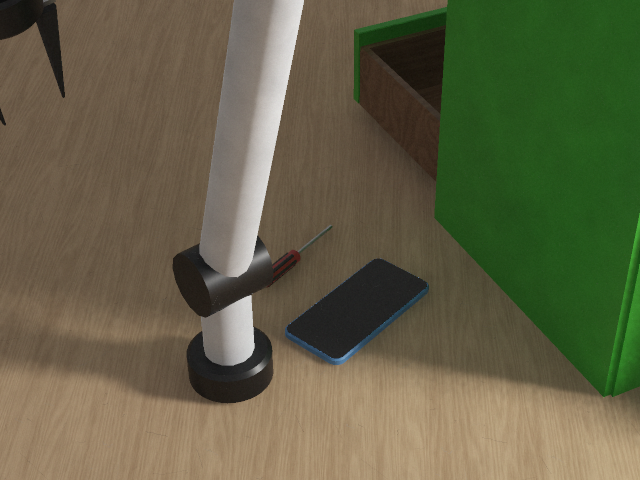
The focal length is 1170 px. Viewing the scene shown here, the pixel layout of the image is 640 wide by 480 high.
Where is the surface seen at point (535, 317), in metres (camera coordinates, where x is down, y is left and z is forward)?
(0.075, -0.208, 1.131)

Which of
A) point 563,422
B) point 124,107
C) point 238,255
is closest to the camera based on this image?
point 238,255

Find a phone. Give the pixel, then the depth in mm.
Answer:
(356, 311), 1142 mm

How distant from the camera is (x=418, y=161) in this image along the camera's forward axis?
4.347ft

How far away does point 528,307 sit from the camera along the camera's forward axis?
3.735ft

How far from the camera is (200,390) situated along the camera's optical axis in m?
1.06

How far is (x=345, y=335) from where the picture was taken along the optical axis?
3.658 ft

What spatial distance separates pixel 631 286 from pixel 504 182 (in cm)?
18.2

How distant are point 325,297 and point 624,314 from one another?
11.78 inches

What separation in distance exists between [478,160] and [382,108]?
0.25m

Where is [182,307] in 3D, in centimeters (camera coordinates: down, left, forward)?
(6.7, 13.6, 116.2)

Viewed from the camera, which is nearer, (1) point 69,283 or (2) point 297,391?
(2) point 297,391

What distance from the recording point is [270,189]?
4.321ft

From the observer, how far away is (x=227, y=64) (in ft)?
2.67

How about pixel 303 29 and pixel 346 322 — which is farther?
pixel 303 29

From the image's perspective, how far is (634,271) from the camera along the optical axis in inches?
38.26

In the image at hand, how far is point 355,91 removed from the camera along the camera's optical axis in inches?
56.08

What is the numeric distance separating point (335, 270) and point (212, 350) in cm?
20.8
